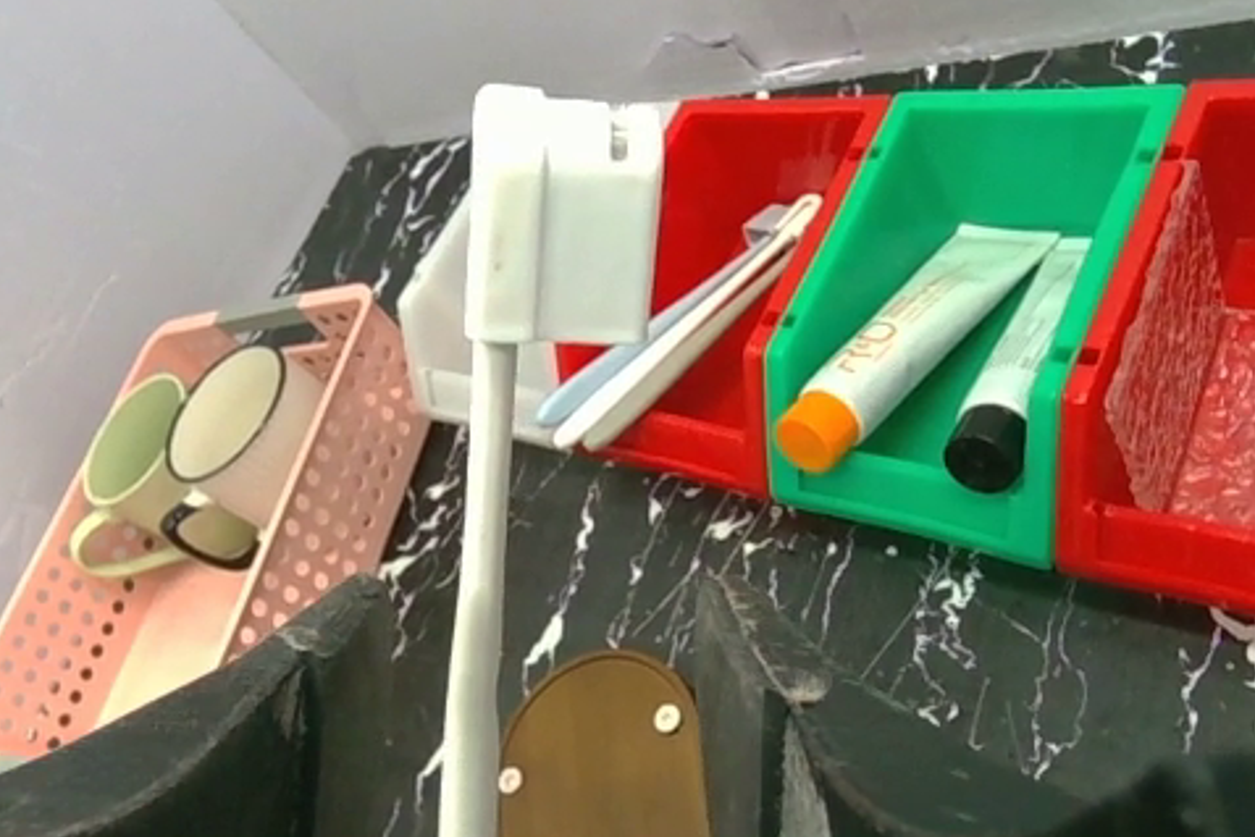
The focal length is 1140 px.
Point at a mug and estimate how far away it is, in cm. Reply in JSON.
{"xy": [132, 489], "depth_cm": 64.3}
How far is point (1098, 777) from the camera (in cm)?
38.4
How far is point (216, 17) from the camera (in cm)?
81.8
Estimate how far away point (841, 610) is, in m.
0.469
